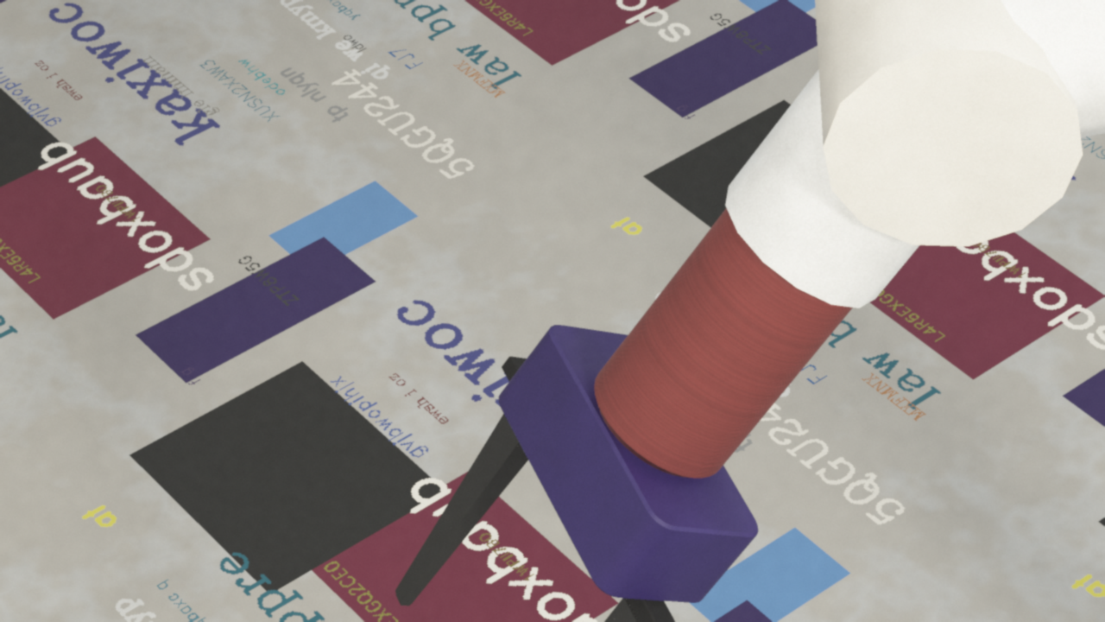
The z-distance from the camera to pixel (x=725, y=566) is 0.88 m.
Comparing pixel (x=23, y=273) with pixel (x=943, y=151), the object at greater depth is pixel (x=23, y=273).
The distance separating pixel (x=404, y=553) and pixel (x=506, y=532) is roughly 0.05 m.
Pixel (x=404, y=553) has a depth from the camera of 1.32 m.
